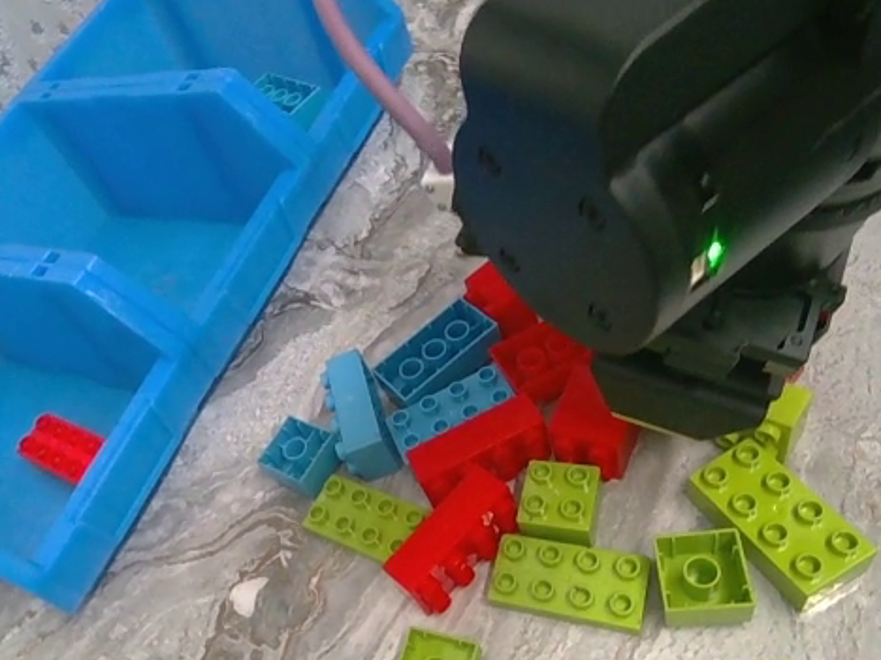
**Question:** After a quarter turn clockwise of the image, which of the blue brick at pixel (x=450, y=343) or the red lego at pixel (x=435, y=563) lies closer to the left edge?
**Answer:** the red lego

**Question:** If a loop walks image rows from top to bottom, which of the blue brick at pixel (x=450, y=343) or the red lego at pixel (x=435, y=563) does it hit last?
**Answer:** the red lego

